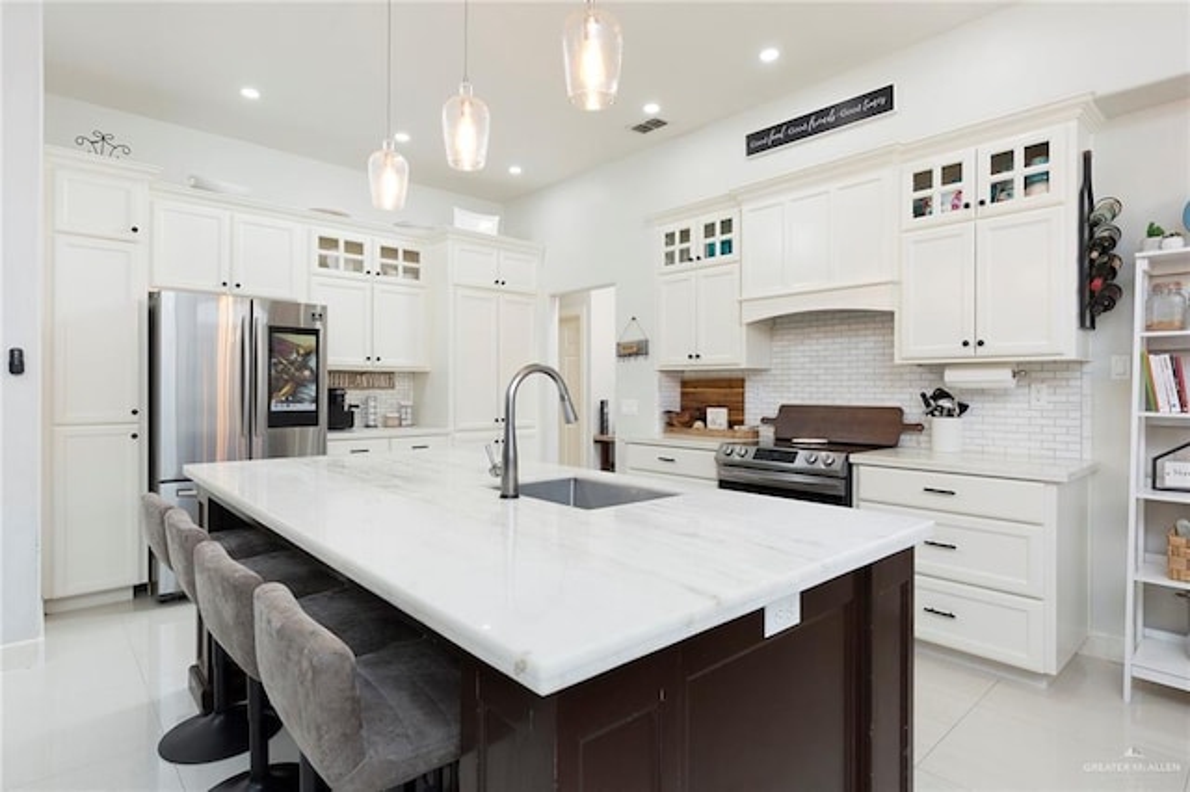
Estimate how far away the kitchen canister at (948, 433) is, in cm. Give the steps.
Edges: (946, 417), (946, 453)
Physical span ~ 19.3 cm
Span in the image = 453 - 417 = 36 px
Focal length ~ 630 px
Depth = focal length * physical span / span in the image = 630 * 19.3 / 36 = 337.8 cm
